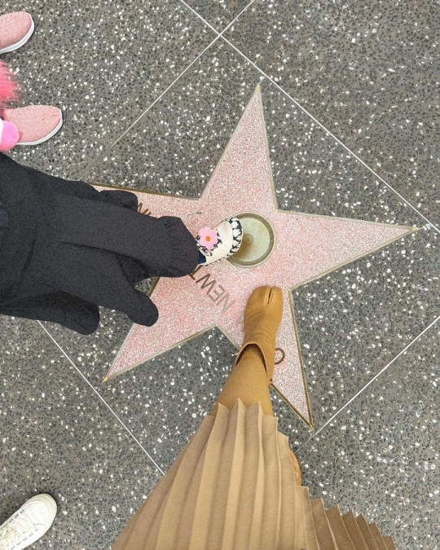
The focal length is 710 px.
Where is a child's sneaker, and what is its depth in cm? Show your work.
Pixel: (219, 240)
Edge pixels: (200, 254), (240, 225)
Apparent size = sqrt((240 - 200)**2 + (254 - 225)**2) = 49 px
Actual size ~ 12.2 cm
Depth = focal length * actual size / apparent size = 710 * 12.2 / 49 = 176.8 cm
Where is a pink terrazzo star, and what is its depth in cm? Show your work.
Pixel: (237, 283)
Edge pixels: (112, 376), (259, 92)
Apparent size = sqrt((259 - 112)**2 + (376 - 92)**2) = 320 px
Actual size ~ 81.4 cm
Depth = focal length * actual size / apparent size = 710 * 81.4 / 320 = 180.6 cm
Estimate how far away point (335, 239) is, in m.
1.755
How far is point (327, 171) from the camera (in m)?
1.781
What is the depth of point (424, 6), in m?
1.780
